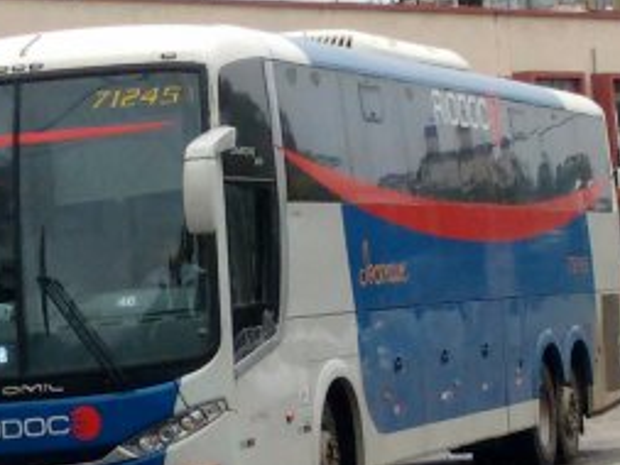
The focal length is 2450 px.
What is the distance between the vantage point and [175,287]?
15.7 meters

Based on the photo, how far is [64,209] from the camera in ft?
51.8

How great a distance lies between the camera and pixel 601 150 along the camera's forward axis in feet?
86.8

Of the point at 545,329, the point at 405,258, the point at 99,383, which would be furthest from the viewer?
the point at 545,329

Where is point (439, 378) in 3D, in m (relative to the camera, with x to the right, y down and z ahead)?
(1.06, 1.19, 20.07)

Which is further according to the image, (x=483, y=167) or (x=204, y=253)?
(x=483, y=167)

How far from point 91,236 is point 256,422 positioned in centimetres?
168

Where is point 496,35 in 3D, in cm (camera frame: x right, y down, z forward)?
(392, -415, 5212)

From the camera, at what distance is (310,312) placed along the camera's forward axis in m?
17.3

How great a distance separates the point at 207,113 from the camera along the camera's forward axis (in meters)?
16.0

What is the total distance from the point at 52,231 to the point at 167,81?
126 cm

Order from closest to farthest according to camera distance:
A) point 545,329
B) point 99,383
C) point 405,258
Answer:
1. point 99,383
2. point 405,258
3. point 545,329

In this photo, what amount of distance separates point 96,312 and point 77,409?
641mm

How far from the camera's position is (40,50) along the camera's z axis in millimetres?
16316

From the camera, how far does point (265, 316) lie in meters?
16.5

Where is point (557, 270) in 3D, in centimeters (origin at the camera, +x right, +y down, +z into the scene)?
(239, 37, 2387)

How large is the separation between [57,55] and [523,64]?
3694cm

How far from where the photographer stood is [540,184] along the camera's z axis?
2360 cm

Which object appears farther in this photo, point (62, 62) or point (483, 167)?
point (483, 167)

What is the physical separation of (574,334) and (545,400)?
3.78 ft

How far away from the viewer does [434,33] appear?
5131 cm

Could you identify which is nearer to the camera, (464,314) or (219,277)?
(219,277)

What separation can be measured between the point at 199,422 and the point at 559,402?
875 cm
